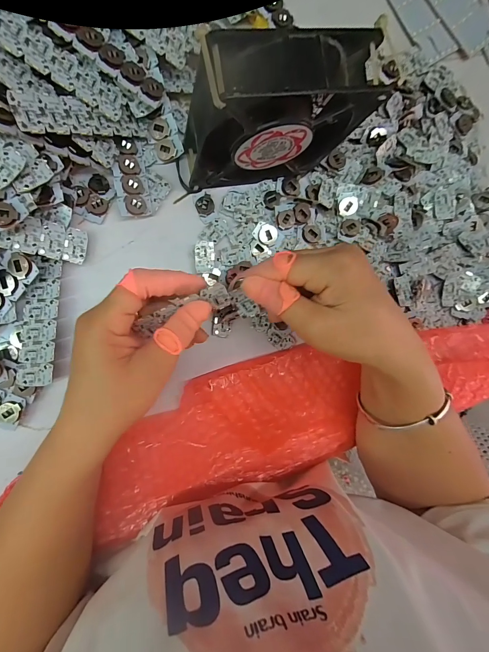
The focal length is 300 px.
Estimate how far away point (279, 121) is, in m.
0.21
